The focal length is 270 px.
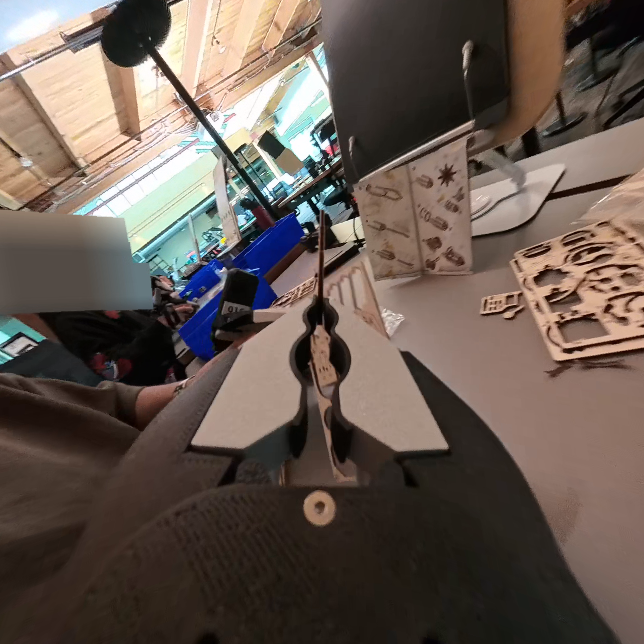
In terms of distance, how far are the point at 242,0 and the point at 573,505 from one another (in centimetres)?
731.0

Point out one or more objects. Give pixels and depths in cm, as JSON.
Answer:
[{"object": "patterned box", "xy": [418, 223], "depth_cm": 41.4}, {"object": "grey table", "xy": [522, 400], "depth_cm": 22.0}]

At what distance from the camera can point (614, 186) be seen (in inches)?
12.76

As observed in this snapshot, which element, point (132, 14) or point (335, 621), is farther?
point (132, 14)

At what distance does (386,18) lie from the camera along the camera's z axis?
1.195 feet

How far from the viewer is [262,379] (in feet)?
0.270

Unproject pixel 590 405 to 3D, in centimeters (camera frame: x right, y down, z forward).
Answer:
(19.0, 5.9, 19.1)

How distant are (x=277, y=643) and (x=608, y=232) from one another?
0.409 m

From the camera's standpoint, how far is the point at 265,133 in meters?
2.599

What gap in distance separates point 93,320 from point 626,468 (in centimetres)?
142.6

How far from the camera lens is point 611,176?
1.119 feet

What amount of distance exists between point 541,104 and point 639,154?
19.0cm

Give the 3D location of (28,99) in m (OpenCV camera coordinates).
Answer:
(-3.621, -2.751, 3.335)

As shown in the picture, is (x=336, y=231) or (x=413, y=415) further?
(x=336, y=231)

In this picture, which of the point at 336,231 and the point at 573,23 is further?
the point at 573,23

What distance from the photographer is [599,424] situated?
181mm

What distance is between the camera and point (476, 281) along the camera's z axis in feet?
1.158

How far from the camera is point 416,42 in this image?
339 mm
